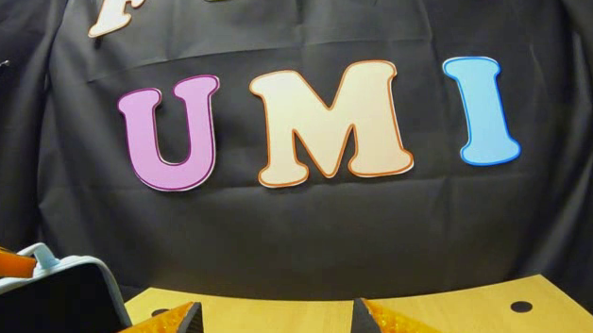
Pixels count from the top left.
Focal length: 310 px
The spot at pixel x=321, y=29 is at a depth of 71.9 centimetres.
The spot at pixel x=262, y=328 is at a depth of 57.9 centimetres.
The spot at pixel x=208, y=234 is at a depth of 74.7 centimetres.
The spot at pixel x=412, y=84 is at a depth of 68.7 centimetres.
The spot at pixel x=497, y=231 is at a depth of 63.9 centimetres.
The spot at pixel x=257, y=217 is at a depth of 73.1 centimetres.
